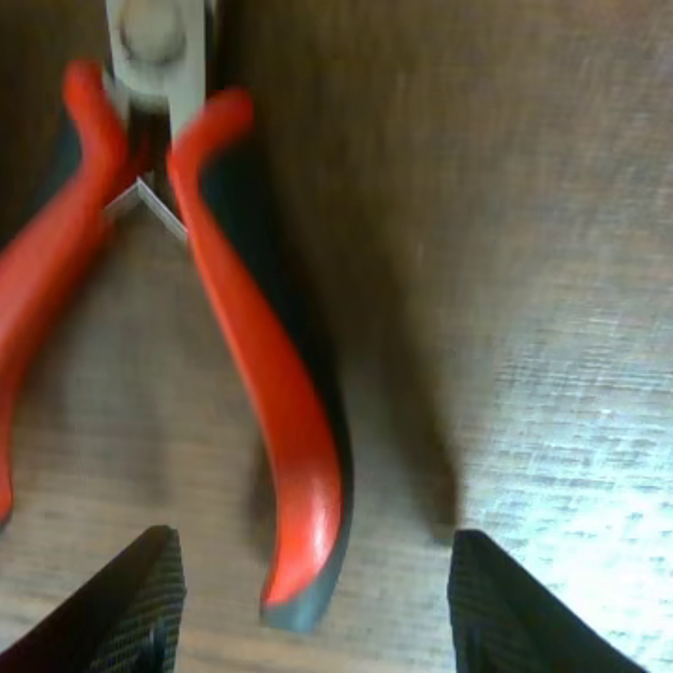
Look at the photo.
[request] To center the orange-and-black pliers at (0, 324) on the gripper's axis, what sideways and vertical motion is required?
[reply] The gripper should go 1.7 inches to the left and 1.4 inches up.
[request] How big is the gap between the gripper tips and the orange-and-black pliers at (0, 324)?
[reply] That's about 2.3 inches.
